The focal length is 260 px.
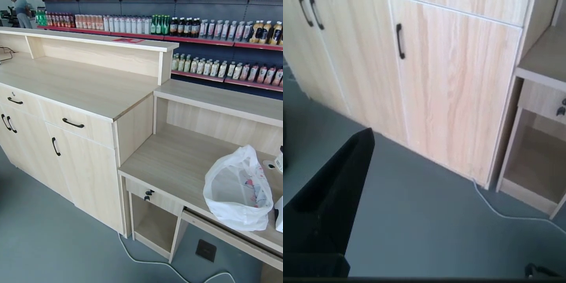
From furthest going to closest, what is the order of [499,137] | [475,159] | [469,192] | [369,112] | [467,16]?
[369,112]
[469,192]
[475,159]
[499,137]
[467,16]

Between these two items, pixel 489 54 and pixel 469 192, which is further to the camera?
pixel 469 192

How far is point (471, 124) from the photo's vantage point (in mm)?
964

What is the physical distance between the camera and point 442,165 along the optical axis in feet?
4.260

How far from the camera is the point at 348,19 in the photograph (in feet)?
3.224

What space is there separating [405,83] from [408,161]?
0.446 meters

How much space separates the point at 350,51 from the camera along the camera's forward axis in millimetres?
1092

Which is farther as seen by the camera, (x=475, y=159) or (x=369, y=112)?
(x=369, y=112)

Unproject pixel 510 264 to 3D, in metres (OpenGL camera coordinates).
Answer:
(0.344, -0.492, -0.992)

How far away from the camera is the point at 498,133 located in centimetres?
91.9

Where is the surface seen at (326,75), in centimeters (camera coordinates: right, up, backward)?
(-47.6, 32.0, -131.4)

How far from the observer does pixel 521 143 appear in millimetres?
1138

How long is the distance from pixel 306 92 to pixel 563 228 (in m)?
1.522

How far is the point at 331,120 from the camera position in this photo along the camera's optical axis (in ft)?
4.936

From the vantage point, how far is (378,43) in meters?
0.973

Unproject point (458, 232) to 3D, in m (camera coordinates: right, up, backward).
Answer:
(0.144, -0.392, -1.084)

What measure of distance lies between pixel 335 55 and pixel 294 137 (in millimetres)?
545

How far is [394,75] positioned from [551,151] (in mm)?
805

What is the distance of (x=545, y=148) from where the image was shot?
1202 millimetres

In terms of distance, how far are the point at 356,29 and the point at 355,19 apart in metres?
0.038

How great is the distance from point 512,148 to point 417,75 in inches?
18.67

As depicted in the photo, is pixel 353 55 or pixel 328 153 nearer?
pixel 353 55

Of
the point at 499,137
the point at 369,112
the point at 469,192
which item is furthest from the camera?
the point at 369,112
